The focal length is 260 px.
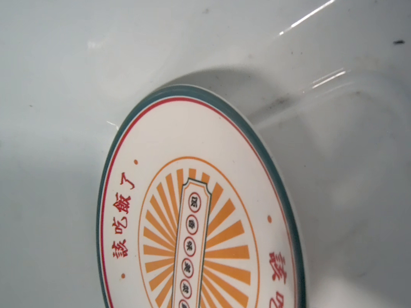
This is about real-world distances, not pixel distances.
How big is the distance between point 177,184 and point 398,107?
11.4cm

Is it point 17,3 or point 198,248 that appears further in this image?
point 198,248

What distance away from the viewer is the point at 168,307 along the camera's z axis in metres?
0.159

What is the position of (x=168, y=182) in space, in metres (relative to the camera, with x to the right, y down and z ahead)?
(-0.019, 0.016, 0.158)

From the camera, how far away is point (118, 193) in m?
0.189

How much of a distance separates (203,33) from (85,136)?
124 mm

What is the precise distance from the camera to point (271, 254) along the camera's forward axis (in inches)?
4.07

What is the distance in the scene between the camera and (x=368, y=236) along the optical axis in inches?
3.36

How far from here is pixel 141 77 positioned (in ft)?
0.515

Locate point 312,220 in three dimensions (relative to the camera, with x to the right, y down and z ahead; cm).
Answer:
(4.7, 2.8, 10.6)

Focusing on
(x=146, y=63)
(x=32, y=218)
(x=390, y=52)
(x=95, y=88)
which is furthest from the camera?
(x=32, y=218)

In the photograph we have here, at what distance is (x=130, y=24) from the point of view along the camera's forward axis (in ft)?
0.396

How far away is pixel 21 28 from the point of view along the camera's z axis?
0.128 metres

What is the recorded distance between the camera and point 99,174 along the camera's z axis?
0.219 m

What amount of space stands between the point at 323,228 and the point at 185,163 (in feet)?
0.252

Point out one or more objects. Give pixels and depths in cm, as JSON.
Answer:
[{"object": "orange sunburst", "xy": [228, 252], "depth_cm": 12.6}]

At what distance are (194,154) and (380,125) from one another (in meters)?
0.087
